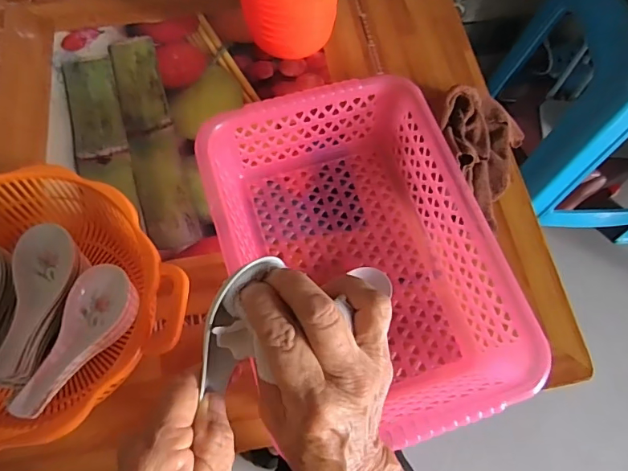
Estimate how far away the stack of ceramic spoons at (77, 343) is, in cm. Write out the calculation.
Edges: (115, 265), (30, 419)
Real size ≈ 14.0 cm
Size in pixels = √((115 − 30)² + (419 − 265)²) = 176 px
Focal length ≈ 450 px
Distance = focal length × real size ÷ size in pixels = 450 × 14.0 ÷ 176 = 35.8 cm
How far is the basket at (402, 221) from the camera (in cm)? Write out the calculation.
Edges: (282, 95), (450, 430)
Real size ≈ 33.3 cm
Size in pixels = √((450 − 282)² + (430 − 95)²) = 375 px
Distance = focal length × real size ÷ size in pixels = 450 × 33.3 ÷ 375 = 40.0 cm
